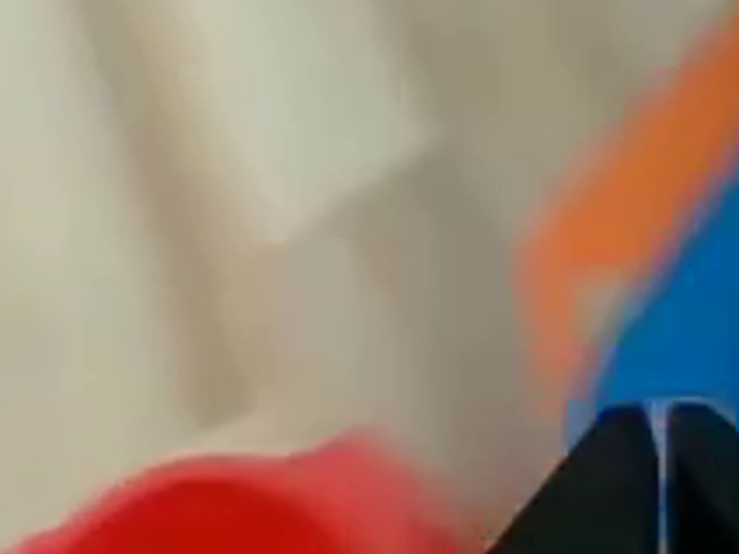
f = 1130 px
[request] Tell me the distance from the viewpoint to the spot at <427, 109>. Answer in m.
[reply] About 0.207m
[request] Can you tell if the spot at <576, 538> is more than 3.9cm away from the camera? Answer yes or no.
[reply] Yes
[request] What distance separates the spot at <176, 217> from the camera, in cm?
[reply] About 23.4cm
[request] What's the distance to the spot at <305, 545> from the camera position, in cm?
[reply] About 16.4cm
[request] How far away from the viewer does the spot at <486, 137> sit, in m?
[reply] About 0.199m
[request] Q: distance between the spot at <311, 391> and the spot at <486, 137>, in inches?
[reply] About 2.2in
